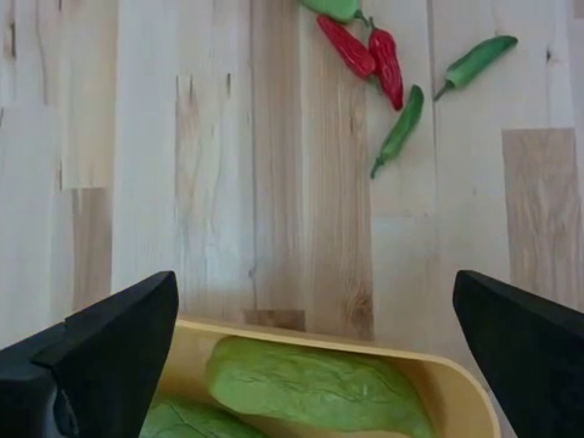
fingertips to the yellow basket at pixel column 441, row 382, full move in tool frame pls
Go 7.5 cm right, 9.5 cm down and 7.1 cm forward.

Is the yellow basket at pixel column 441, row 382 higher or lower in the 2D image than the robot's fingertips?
In the 2D image, the yellow basket at pixel column 441, row 382 appears lower than the robot's fingertips.

